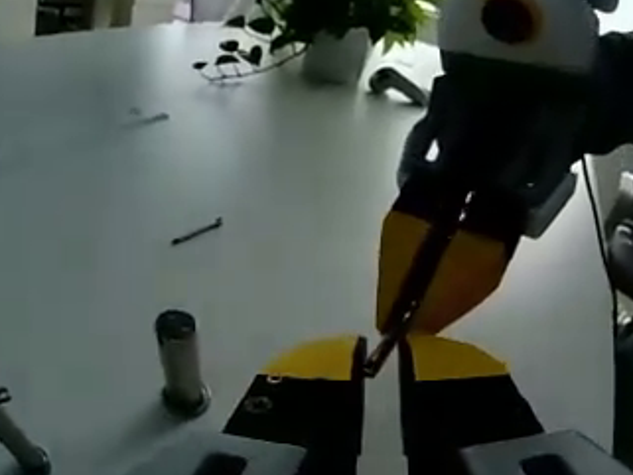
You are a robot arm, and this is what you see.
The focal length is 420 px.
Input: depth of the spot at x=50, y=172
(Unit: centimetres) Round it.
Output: about 36 centimetres
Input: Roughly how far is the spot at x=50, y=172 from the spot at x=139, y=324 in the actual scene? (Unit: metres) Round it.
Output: about 0.22 metres
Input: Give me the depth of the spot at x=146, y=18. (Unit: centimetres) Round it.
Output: about 270 centimetres
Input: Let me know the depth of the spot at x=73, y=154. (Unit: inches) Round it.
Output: about 16 inches
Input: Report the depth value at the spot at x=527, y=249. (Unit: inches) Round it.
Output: about 16 inches
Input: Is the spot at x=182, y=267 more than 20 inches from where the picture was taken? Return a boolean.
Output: false
